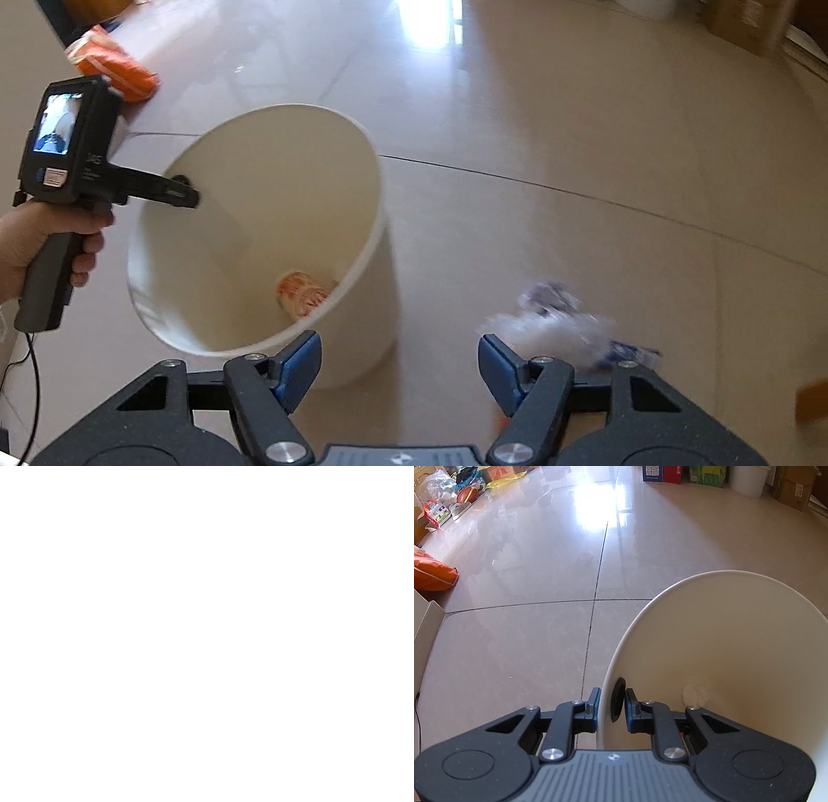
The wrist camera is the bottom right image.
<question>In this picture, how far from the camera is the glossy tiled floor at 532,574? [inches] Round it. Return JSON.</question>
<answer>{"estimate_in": 22}</answer>
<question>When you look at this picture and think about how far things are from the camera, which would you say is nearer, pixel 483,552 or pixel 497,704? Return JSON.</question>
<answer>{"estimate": "pixel 497,704"}</answer>
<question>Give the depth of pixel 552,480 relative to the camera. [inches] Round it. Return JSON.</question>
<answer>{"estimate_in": 41}</answer>
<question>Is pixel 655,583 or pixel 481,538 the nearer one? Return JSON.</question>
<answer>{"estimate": "pixel 655,583"}</answer>
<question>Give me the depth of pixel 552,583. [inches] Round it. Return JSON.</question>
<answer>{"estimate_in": 21}</answer>
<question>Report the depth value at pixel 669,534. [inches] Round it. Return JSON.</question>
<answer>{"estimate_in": 24}</answer>
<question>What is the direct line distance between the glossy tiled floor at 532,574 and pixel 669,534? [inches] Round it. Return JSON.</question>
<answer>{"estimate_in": 18}</answer>
